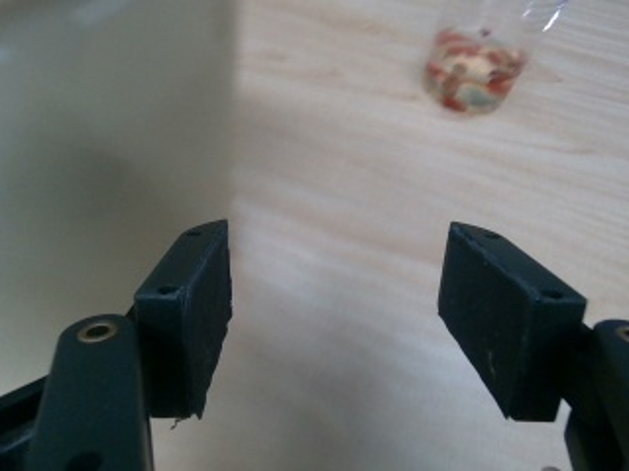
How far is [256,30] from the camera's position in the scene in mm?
278

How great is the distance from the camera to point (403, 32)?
0.957 ft

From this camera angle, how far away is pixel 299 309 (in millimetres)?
166

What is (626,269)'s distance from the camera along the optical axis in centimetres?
19.4

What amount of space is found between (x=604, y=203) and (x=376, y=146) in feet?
0.377

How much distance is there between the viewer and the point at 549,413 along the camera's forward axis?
7.6 cm

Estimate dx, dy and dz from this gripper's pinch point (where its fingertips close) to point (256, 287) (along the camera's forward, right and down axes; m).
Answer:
(0.057, -0.027, 0.014)

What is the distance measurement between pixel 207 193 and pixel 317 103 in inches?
3.43

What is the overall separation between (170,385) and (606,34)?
1.242 feet

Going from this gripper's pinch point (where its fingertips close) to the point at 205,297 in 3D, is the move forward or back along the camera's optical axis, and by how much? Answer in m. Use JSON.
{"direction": "back", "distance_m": 0.034}

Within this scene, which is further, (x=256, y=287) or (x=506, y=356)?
(x=256, y=287)

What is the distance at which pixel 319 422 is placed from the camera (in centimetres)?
14.3

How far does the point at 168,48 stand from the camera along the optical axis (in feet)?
0.847

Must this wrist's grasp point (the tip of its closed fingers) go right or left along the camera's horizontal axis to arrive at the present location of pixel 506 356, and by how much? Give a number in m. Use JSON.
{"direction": "right", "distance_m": 0.031}

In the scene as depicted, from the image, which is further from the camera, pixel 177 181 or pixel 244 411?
pixel 177 181

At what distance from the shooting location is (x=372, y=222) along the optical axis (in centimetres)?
19.4

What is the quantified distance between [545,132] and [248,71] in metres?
0.173

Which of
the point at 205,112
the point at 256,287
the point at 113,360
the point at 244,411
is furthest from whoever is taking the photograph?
the point at 205,112

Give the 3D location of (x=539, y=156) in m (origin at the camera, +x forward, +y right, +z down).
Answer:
(0.232, 0.119, -0.042)

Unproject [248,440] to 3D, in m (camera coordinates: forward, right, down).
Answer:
(0.137, -0.021, 0.067)

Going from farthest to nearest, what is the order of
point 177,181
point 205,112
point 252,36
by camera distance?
point 252,36
point 205,112
point 177,181

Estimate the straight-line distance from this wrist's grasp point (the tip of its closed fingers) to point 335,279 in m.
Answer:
0.064

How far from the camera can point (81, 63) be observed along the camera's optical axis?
0.795 feet

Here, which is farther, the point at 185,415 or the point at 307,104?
the point at 307,104

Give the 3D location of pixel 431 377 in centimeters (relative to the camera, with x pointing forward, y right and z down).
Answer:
(15.6, 4.2, 5.1)

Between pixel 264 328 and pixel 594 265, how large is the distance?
0.484 feet
